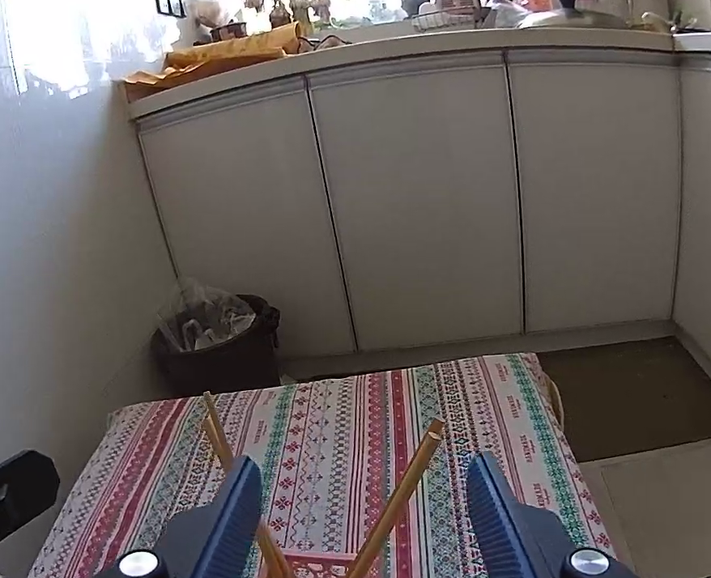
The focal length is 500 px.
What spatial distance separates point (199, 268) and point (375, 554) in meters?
0.970

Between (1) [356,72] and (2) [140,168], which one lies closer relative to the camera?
(1) [356,72]

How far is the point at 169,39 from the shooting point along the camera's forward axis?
3.959ft

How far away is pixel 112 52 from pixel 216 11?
1.909 ft

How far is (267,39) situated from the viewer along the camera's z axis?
113.0cm

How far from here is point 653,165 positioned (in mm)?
947

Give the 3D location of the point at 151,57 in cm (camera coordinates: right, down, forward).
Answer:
(-51.7, -60.4, 110.9)

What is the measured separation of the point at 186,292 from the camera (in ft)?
3.741

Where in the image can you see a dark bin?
(221, 337)

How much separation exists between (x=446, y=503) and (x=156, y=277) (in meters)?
0.850

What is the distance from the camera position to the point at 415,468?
0.276m

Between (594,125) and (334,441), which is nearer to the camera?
(334,441)

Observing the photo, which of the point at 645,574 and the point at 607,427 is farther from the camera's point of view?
the point at 607,427

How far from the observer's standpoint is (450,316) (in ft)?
3.771

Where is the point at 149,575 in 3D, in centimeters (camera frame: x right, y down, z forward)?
(-3.5, 4.6, 6.7)

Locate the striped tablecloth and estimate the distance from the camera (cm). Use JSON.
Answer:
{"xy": [359, 426], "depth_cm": 58.4}

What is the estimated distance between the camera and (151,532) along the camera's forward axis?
46.4 centimetres

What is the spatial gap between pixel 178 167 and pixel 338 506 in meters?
0.850

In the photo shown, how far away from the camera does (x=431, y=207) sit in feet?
3.433
